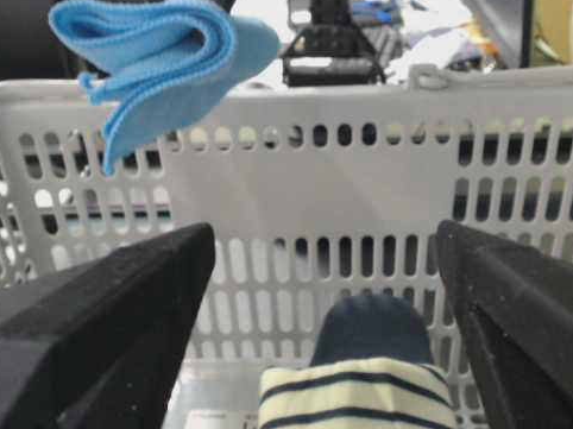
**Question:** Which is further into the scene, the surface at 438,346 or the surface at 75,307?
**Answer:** the surface at 438,346

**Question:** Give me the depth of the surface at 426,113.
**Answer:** about 39.7 cm

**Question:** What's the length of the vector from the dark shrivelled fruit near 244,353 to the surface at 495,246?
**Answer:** This image doesn't seem to have a dark shrivelled fruit in it.

